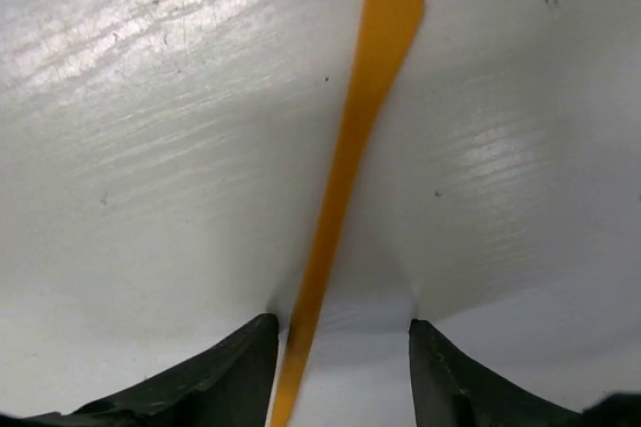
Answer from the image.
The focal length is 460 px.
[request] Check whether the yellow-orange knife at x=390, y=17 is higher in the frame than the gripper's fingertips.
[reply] yes
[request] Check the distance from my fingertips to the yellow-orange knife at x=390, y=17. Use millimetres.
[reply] 89 mm
